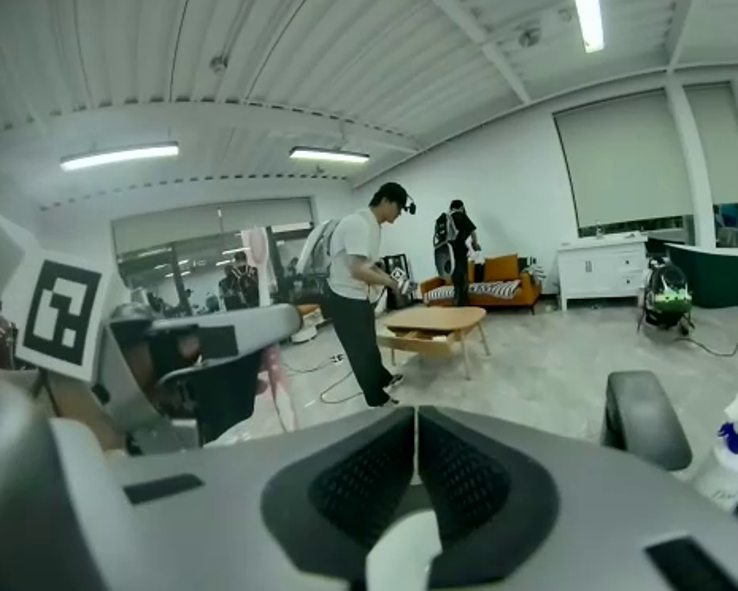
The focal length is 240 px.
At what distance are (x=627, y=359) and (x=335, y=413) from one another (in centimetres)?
226.7

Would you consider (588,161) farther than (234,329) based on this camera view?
Yes

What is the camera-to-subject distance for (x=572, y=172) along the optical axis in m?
2.11

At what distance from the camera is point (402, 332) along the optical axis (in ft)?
6.55

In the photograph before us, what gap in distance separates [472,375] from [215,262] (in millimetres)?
4065

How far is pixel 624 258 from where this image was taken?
5.168 ft

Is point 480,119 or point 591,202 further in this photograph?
point 480,119

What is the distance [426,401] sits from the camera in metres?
1.58

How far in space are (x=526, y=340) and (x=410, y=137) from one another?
3.39 metres

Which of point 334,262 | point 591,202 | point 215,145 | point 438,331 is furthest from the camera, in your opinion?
point 215,145

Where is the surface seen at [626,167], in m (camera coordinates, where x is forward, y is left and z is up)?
(1.589, -2.952, 1.539)

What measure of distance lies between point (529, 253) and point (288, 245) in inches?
160.77

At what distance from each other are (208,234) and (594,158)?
18.503 feet

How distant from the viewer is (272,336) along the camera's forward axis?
0.16 m

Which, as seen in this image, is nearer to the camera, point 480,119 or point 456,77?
point 456,77

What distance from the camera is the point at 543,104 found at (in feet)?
6.69

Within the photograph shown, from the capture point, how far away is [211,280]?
3709 mm

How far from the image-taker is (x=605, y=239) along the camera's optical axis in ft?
5.96

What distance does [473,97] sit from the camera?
2270mm

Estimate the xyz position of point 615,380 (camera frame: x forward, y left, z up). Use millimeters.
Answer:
(122, -189, -71)

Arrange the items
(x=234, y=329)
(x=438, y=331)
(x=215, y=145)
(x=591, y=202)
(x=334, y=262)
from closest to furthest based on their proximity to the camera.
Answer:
(x=234, y=329) → (x=334, y=262) → (x=438, y=331) → (x=591, y=202) → (x=215, y=145)

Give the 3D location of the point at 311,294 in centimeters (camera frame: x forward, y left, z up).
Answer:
(477.7, 113.6, 1.3)

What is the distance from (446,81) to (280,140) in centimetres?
218.0
